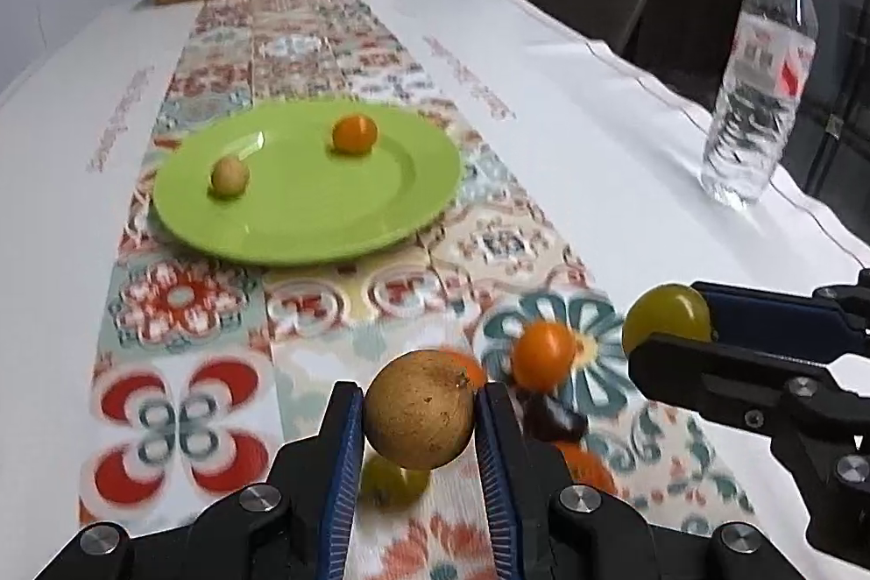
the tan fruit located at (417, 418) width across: 2 centimeters
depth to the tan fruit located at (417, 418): 11 centimeters
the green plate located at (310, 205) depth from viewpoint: 35 centimeters
